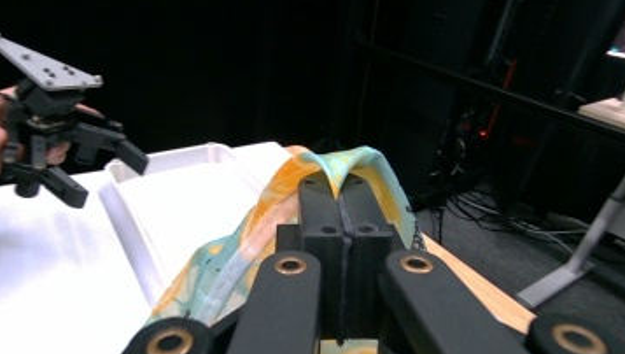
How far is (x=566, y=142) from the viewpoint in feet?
5.854

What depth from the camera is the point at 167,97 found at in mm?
1317

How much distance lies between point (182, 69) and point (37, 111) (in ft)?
3.345

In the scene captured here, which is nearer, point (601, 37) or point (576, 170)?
point (601, 37)

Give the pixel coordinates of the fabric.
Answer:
[226, 254]

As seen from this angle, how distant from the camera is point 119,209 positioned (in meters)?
0.540

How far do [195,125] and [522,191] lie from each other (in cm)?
136.7

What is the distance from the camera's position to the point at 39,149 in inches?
13.58

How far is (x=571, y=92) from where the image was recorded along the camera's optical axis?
4.588 ft

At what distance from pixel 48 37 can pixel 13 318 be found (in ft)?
3.165

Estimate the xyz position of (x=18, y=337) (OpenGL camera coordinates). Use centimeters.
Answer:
(-28.6, -15.6, -35.7)

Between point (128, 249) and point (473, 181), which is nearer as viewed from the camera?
point (128, 249)

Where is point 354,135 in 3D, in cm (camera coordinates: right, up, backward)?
(18.6, 18.4, -171.1)

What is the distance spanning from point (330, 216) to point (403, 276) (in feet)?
0.078

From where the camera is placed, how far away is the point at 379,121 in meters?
1.630

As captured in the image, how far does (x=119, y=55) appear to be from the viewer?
45.93 inches

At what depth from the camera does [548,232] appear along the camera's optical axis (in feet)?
5.920

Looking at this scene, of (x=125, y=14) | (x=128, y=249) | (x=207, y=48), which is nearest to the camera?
(x=128, y=249)
